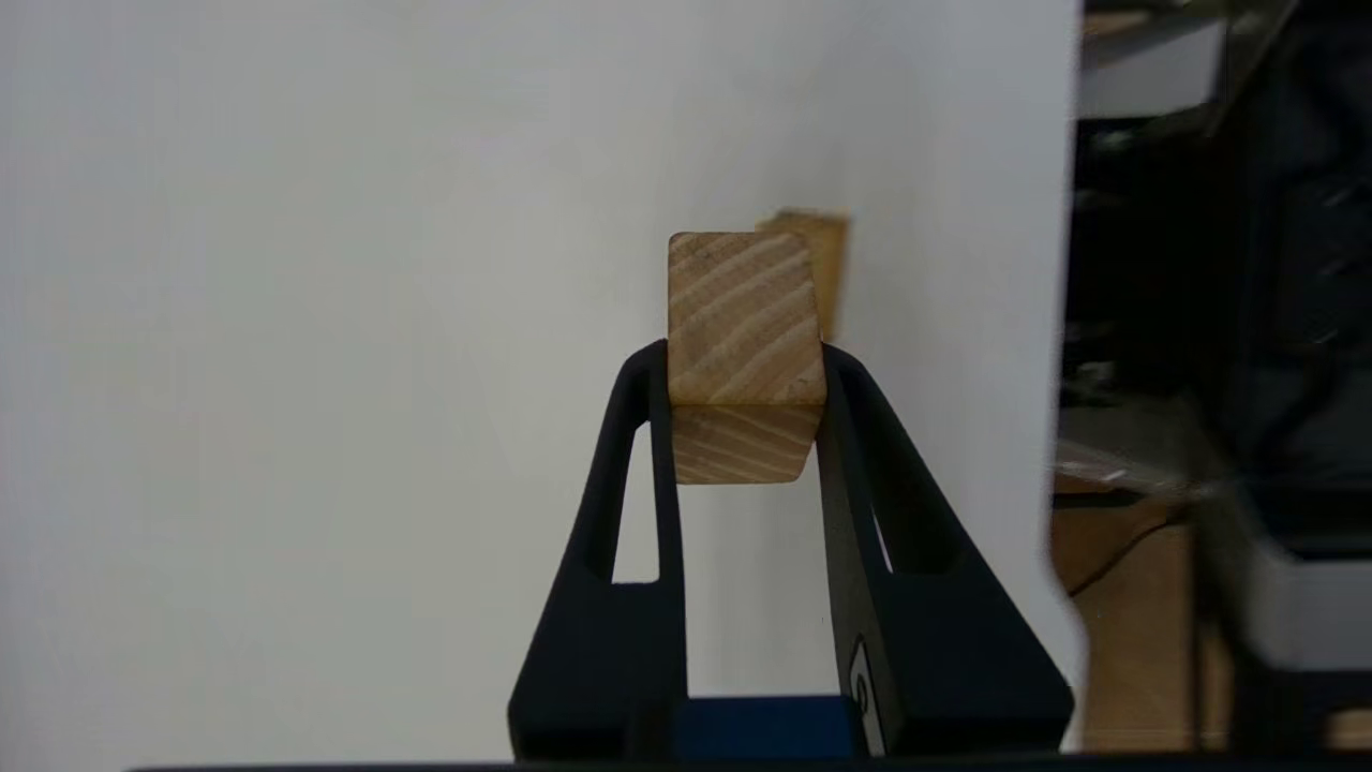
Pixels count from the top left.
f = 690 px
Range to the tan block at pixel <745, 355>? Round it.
5 in
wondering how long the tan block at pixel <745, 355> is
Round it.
2 in
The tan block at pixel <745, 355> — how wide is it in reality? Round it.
1 in
